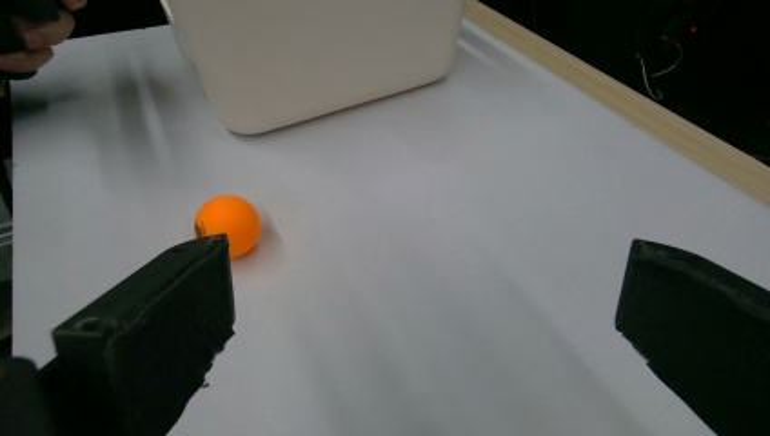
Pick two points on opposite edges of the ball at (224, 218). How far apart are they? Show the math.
Physical span ~ 4.1 cm
Edges: (204, 205), (259, 243)
Span in pixels = sqrt((259 - 204)**2 + (243 - 205)**2) = 67 px
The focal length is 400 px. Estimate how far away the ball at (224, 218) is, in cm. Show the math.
Distance from the camera = focal length * physical span / span in pixels = 400 * 4.1 / 67 = 24.5 cm
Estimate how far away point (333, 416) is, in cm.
19.9
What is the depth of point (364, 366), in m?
0.216
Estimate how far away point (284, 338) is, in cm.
22.5
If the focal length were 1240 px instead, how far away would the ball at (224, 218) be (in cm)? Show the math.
Distance from the camera = focal length * physical span / span in pixels = 1240 * 4.1 / 67 = 75.9 cm
